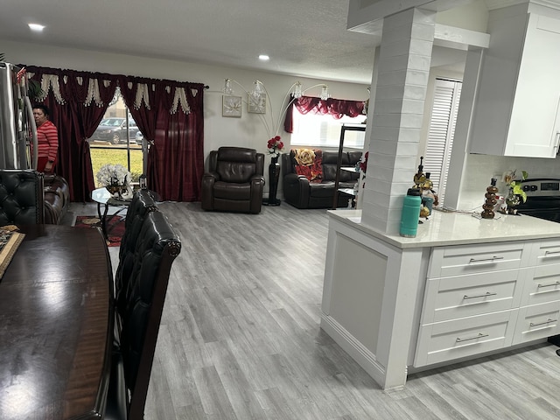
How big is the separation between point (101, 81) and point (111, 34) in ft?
5.18

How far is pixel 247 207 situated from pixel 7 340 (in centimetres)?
510

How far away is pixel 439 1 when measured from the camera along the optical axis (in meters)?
1.86

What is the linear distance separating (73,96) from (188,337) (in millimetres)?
4774

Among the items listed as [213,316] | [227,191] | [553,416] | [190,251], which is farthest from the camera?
[227,191]

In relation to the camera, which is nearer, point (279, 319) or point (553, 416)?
point (553, 416)

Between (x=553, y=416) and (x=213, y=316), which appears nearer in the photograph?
(x=553, y=416)

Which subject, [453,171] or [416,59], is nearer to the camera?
[416,59]

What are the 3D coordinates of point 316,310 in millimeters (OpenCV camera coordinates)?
(282, 779, 3033)

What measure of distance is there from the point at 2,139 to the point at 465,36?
3.47m

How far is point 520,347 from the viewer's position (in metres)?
2.66

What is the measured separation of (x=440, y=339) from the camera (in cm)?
223

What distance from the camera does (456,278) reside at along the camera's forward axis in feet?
7.07

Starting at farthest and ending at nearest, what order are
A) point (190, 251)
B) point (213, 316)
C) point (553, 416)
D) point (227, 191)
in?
point (227, 191), point (190, 251), point (213, 316), point (553, 416)

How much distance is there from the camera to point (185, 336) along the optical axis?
2557mm

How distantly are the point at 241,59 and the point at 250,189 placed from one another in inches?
75.6

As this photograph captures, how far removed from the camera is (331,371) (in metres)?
2.28

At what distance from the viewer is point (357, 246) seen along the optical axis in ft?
7.76

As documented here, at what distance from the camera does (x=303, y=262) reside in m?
4.12

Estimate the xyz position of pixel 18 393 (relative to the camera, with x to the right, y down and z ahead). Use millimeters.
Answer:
(-570, 400, 851)

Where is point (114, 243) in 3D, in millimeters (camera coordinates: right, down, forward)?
(-1852, 376, 4355)

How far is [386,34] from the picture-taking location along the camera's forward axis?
216 centimetres

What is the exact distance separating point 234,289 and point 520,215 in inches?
90.2
